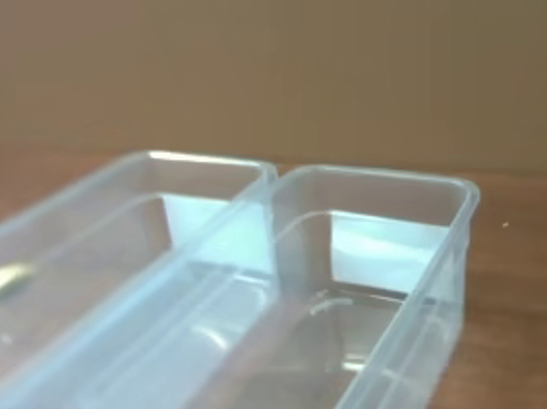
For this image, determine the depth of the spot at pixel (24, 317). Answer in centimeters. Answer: Measured from the camera, the spot at pixel (24, 317) is 49.5 centimeters away.
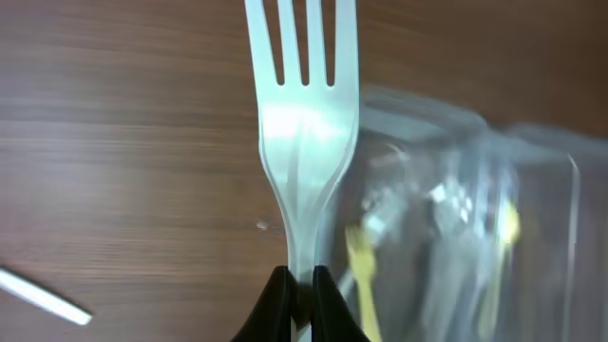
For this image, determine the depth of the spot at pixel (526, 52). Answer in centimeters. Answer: Measured from the camera, the spot at pixel (526, 52) is 37.9 centimeters away.
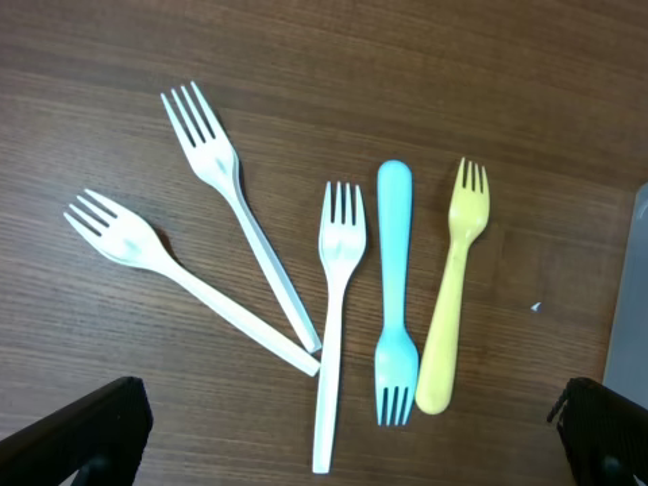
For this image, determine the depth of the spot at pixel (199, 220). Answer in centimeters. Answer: Measured from the camera, the spot at pixel (199, 220) is 26.4 centimeters away.
